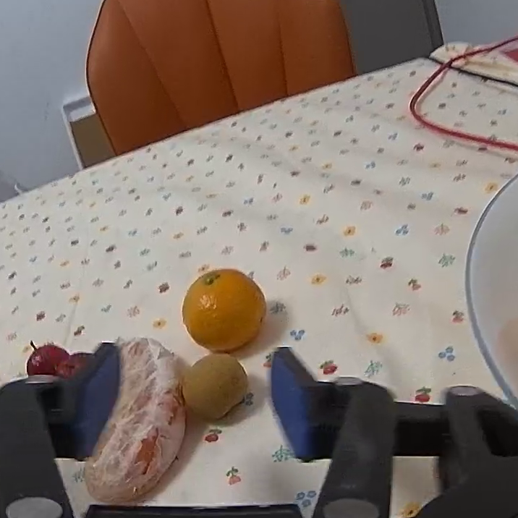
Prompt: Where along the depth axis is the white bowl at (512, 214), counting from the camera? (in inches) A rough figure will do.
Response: ~8 in.

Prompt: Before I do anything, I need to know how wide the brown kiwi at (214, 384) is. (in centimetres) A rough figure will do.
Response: ~3 cm.

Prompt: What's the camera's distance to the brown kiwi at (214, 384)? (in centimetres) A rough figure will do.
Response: ~22 cm.

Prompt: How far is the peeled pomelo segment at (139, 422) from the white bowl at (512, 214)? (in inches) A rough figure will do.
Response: ~7 in.

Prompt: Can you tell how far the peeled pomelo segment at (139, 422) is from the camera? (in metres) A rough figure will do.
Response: ~0.21 m.

